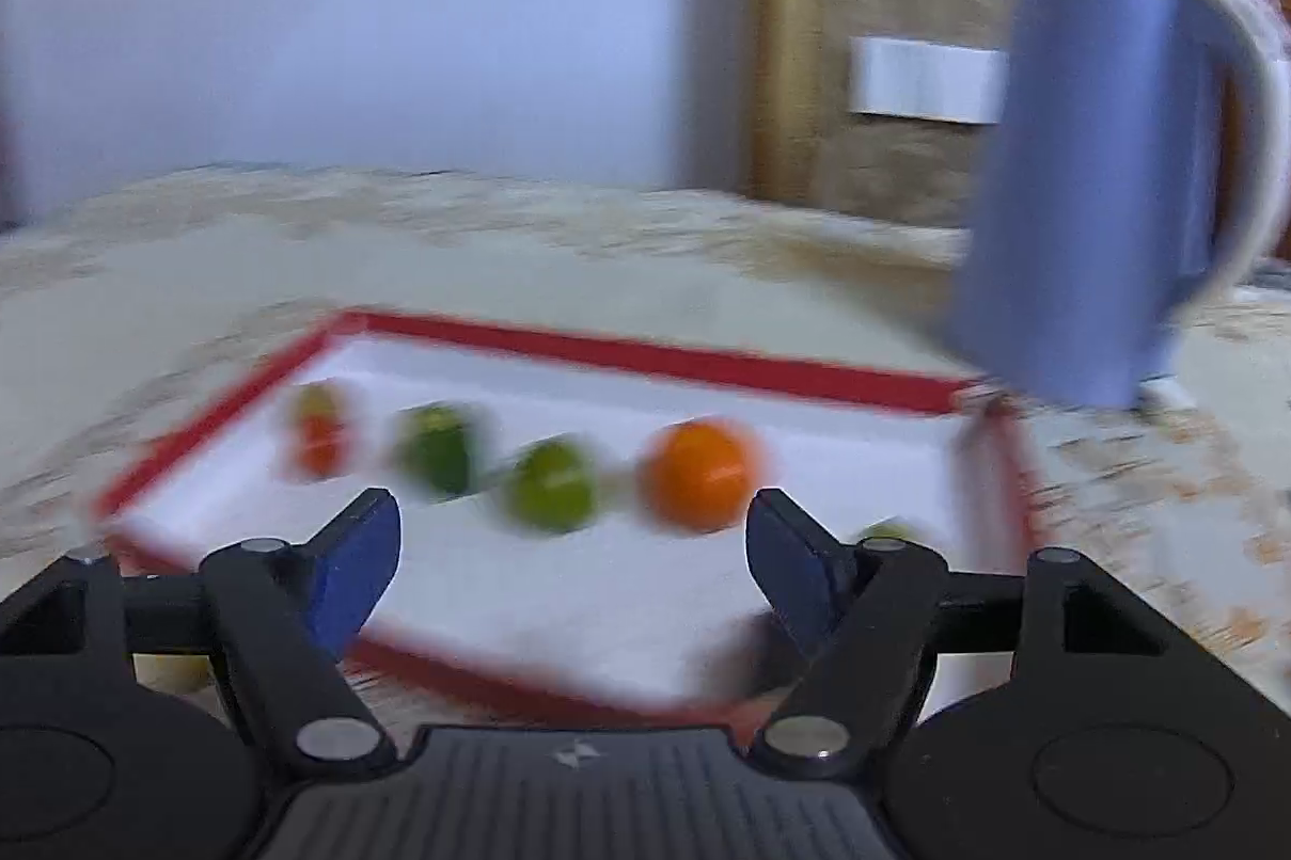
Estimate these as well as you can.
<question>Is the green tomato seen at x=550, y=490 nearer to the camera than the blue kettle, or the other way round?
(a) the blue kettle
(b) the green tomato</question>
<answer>(b) the green tomato</answer>
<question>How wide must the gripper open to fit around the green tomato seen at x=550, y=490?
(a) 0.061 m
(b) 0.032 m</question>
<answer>(b) 0.032 m</answer>
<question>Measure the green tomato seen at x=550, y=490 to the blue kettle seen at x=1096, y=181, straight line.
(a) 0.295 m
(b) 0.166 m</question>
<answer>(a) 0.295 m</answer>
